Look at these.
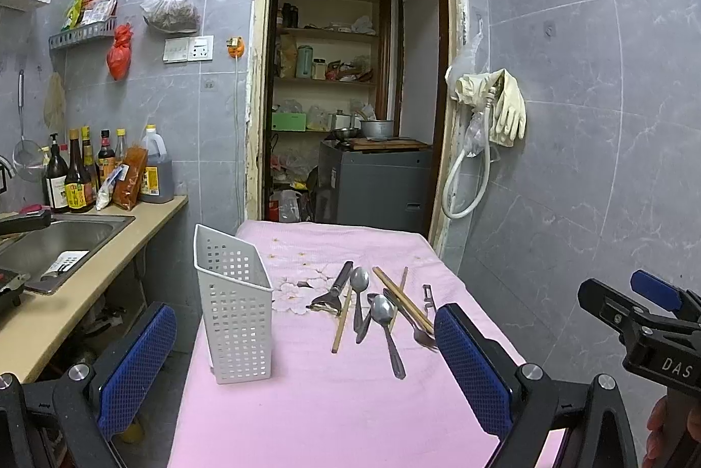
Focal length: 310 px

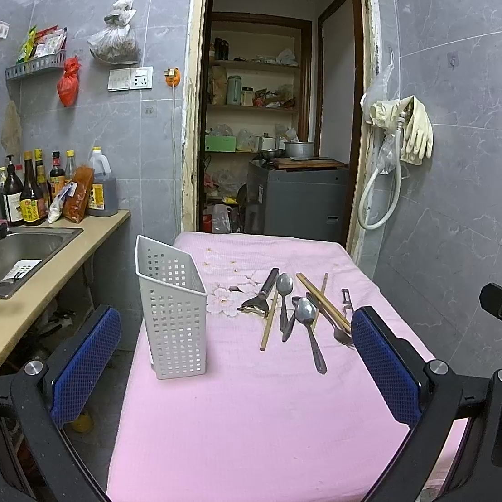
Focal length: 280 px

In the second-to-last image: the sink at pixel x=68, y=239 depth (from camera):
76.0 centimetres
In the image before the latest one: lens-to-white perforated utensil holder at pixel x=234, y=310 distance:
29.6 centimetres
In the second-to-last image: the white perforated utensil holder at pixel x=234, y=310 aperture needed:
7.1 centimetres
